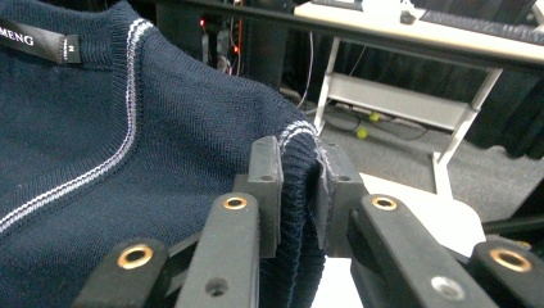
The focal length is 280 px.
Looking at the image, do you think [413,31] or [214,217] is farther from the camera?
[413,31]

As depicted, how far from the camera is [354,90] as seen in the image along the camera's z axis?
1542 millimetres

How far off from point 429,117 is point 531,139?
763 millimetres

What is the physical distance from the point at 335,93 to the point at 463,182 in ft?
2.77

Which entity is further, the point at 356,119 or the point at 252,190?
the point at 356,119

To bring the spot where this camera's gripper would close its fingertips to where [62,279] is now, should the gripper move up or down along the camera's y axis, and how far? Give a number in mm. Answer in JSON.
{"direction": "down", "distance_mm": 56}

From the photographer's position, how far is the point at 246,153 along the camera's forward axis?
15.9cm

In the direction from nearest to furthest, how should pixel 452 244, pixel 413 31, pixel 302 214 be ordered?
1. pixel 302 214
2. pixel 452 244
3. pixel 413 31

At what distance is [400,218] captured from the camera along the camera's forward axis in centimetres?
6.5

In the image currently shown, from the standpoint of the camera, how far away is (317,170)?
0.311 ft

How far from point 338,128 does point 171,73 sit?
5.613 ft

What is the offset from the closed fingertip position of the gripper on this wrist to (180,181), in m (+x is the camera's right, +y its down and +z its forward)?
(-0.066, 0.011, 0.063)

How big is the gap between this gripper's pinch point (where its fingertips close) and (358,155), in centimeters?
156.5

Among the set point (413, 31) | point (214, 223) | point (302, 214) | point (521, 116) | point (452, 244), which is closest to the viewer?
point (214, 223)

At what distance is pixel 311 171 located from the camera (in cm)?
9.6

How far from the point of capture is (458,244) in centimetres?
34.7

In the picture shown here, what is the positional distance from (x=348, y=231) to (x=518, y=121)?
2.17 m

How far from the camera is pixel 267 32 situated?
1.66 metres

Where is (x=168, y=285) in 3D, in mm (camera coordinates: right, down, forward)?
(-23, 29, 61)

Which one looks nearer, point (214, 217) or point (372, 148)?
point (214, 217)

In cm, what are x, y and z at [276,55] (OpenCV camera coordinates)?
(2.8, -55.5, 158.2)

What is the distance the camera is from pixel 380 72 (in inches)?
67.06

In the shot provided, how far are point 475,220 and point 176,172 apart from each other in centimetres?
40.7

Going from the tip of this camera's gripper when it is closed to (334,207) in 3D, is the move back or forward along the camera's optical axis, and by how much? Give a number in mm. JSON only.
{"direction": "back", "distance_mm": 32}

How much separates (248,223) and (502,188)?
1.91 meters

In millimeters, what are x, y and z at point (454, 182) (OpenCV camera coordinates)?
(984, 157, 1487)

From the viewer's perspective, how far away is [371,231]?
0.214 ft
